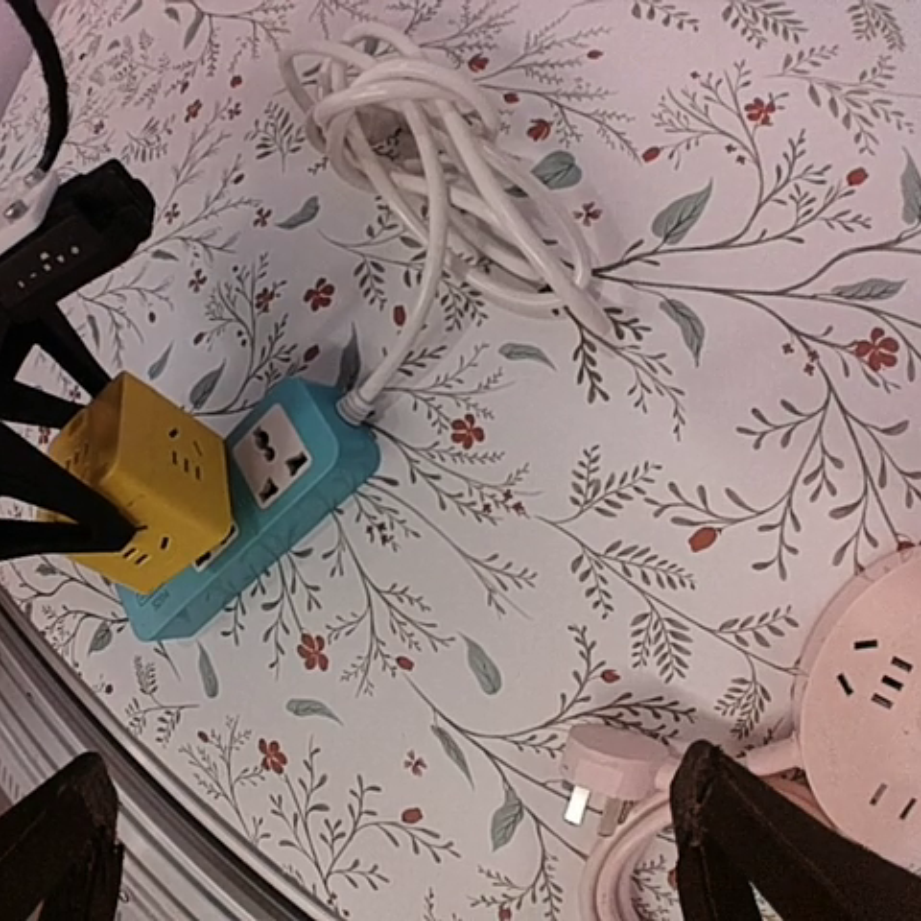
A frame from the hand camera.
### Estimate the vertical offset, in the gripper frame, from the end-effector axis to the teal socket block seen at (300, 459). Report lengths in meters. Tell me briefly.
Move the gripper 0.026 meters down.

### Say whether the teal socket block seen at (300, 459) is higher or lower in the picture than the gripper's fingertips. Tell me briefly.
In the picture, the teal socket block seen at (300, 459) appears higher than the gripper's fingertips.

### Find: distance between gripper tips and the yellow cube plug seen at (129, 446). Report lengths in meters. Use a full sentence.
The yellow cube plug seen at (129, 446) lies roughly 0.174 meters from the fingertips.

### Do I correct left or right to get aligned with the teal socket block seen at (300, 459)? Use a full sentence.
Compared with the jaws, the teal socket block seen at (300, 459) is off to the left.

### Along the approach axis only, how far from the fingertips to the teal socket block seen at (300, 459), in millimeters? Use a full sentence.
The forward distance from the fingertips along the approach axis to the teal socket block seen at (300, 459) is 180 millimeters.

